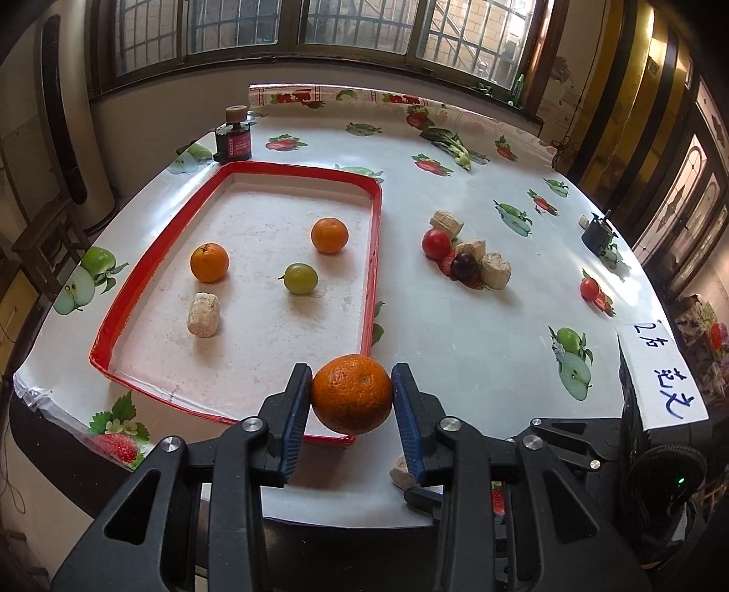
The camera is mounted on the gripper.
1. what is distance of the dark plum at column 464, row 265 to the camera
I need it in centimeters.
26.3 centimeters
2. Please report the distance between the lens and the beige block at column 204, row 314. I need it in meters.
0.183 meters
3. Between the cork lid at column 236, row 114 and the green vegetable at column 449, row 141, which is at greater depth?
the green vegetable
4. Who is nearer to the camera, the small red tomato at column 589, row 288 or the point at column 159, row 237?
the point at column 159, row 237
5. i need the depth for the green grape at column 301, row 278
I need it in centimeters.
22.1 centimeters
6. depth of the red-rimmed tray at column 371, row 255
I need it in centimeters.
24.9 centimeters
